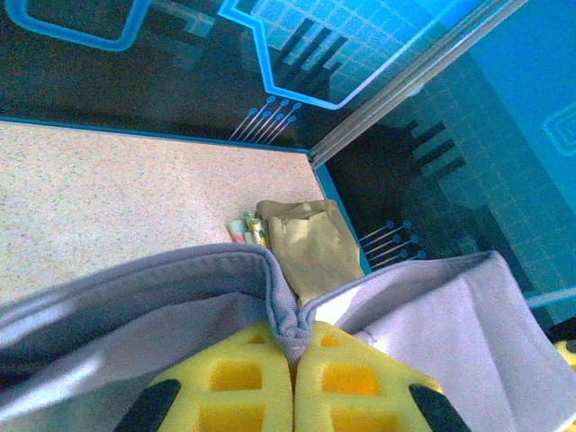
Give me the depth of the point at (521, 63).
The estimated depth of the point at (521, 63) from the camera is 622 mm.

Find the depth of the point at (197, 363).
In camera coordinates, the point at (197, 363) has a depth of 69 mm.

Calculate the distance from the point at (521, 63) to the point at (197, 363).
distance from the point at (521, 63) to the point at (197, 363) is roughly 767 mm

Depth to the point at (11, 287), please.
The z-distance from the camera to the point at (11, 287) is 395 mm.

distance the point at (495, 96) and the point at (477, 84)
Measured point to point, the point at (495, 96) and the point at (477, 84) are 44 mm apart.

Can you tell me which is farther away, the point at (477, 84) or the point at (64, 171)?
Of the point at (477, 84) and the point at (64, 171), the more distant from the viewpoint is the point at (477, 84).

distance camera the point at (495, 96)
The point at (495, 96) has a depth from the camera of 654 mm.

